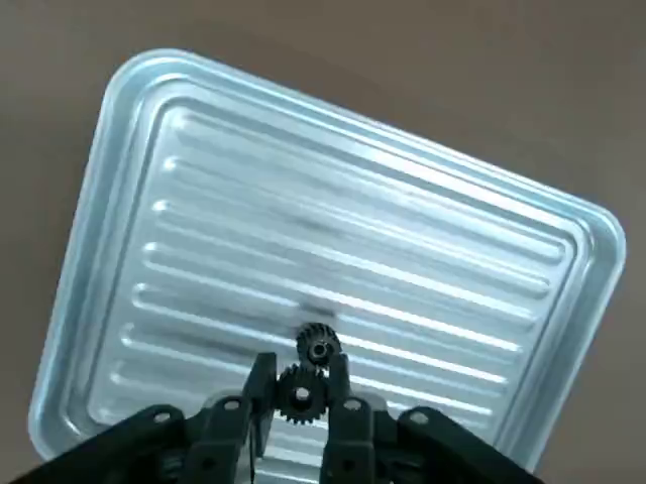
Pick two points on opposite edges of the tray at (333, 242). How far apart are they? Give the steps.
Real span: about 25.5 cm
Opposite edges: (68, 244), (579, 365)
Apparent span = sqrt((579 - 68)^2 + (365 - 244)^2) = 525 px
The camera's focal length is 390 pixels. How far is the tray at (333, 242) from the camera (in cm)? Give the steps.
Distance from the camera = focal length * real span / apparent span = 390 * 25.5 / 525 = 18.9 cm
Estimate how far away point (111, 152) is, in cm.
16.2
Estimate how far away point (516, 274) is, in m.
0.20
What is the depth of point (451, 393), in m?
0.21
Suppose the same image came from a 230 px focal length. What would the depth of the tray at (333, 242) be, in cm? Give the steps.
Distance from the camera = focal length * real span / apparent span = 230 * 25.5 / 525 = 11.2 cm
